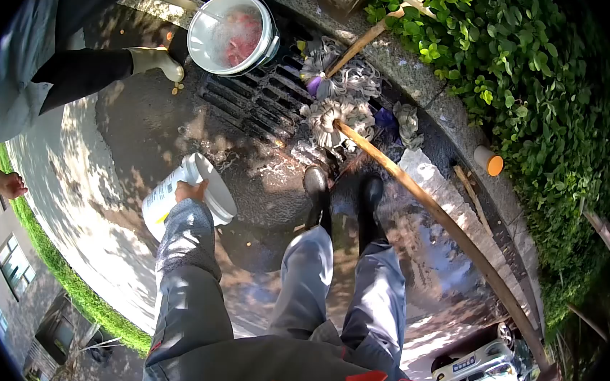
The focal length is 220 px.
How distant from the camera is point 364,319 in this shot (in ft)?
1.696

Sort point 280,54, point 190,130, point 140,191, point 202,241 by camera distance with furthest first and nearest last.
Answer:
point 140,191 → point 190,130 → point 280,54 → point 202,241

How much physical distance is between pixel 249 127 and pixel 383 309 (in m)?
0.865

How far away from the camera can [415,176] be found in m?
0.931

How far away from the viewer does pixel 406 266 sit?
4.179 feet

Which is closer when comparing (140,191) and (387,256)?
(387,256)

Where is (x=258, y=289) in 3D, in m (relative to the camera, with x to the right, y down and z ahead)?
(-0.354, 0.755, 1.538)

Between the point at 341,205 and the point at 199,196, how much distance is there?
27.21 inches

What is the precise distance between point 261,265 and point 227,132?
0.857 m

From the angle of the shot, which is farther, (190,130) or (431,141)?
(190,130)

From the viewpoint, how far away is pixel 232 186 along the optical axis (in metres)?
1.076

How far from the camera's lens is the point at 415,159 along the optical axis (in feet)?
2.913

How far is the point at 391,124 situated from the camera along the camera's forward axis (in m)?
0.839

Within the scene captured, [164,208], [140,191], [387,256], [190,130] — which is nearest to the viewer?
[164,208]

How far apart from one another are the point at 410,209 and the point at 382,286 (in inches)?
23.93

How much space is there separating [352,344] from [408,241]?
85.3 cm

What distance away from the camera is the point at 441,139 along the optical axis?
2.706 feet

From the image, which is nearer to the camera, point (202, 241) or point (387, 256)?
point (202, 241)

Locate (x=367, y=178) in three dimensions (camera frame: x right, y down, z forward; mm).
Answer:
(275, -52, 949)

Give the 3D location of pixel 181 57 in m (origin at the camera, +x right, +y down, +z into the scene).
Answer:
(-0.583, -0.628, 0.786)

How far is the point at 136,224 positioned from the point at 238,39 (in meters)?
1.622

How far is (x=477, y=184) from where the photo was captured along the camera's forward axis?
2.995 feet

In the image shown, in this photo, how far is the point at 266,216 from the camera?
1147 millimetres
